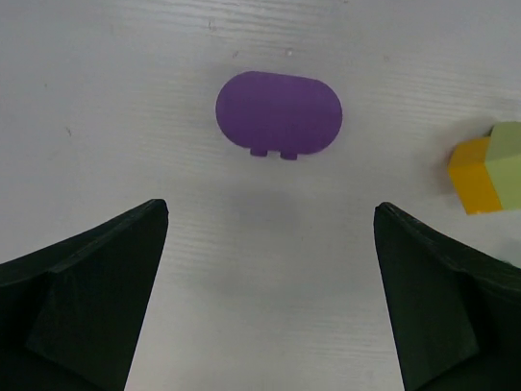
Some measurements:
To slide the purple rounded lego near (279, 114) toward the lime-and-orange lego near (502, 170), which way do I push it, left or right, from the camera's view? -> right
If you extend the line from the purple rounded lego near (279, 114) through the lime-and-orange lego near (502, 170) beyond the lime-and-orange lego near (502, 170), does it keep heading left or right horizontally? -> right
